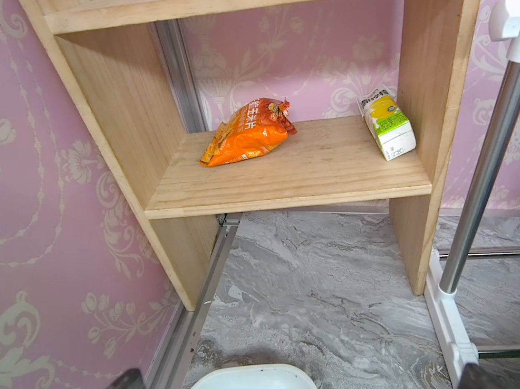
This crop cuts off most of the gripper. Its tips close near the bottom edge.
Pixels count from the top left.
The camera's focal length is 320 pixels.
> is the gripper right of the orange snack bag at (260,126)
yes
> If the end effector travels 70 centimetres straight along where it's pointed, does it stop short of the orange snack bag?
no
